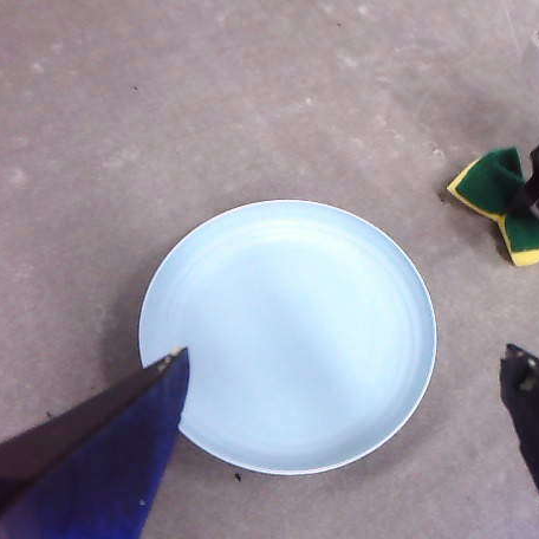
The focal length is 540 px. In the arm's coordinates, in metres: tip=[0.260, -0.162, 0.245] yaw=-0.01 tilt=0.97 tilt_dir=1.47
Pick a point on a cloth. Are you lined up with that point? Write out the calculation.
Cloth: pixel (494, 184)
Where the gripper would land if it went straight down: (299, 522)
Error right in the picture ≈ 0.153 m
Error up in the picture ≈ 0.256 m
Picture right, in the arm's axes = (cos(yaw), sin(yaw)) = (cos(-0.01), sin(-0.01)) = (1.000, -0.010)
Picture up, in the arm's axes = (-sin(yaw), cos(yaw)) = (0.010, 1.000)
Move = error right × picture right + error up × picture up = 0.153 × (1.000, -0.010) + 0.256 × (0.010, 1.000) = (0.156, 0.254) m
New position = tip + move = (0.260, -0.162) + (0.156, 0.254) = (0.416, 0.092) m
Length of the move = √(0.156² + 0.254²) = 0.298 m
Lined up (within 0.02 m)? 0.298 ≥ 0.02, so no
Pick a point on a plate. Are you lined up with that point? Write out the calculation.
Plate: pixel (289, 332)
Where the gripper would land if it went straight down: (299, 522)
Error right in the picture ≈ -0.013 m
Error up in the picture ≈ 0.122 m
Picture right, in the arm's axes = (cos(yaw), sin(yaw)) = (cos(-0.01), sin(-0.01)) = (1.000, -0.010)
Picture up, in the arm's axes = (-sin(yaw), cos(yaw)) = (0.010, 1.000)
Move = error right × picture right + error up × picture up = -0.013 × (1.000, -0.010) + 0.122 × (0.010, 1.000) = (-0.012, 0.122) m
New position = tip + move = (0.260, -0.162) + (-0.012, 0.122) = (0.248, -0.040) m
Length of the move = √((-0.012)² + 0.122²) = 0.123 m
Lined up (within 0.02 m)? 0.123 ≥ 0.02, so no
